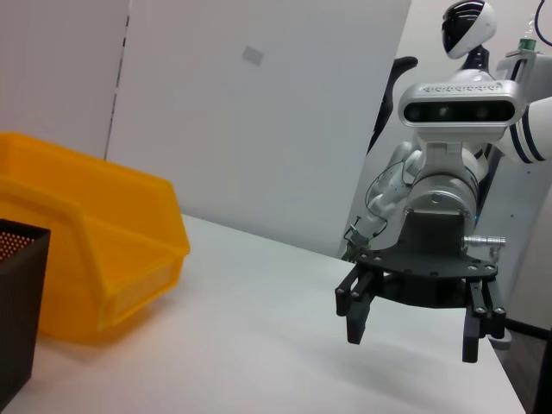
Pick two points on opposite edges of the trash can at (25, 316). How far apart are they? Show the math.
True span ~ 10.9 cm
Edge pixels: (25, 225), (25, 384)
Apparent span = 384 - 225 = 159 px
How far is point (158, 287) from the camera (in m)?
0.47
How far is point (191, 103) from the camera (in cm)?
82.6
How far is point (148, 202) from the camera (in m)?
0.51
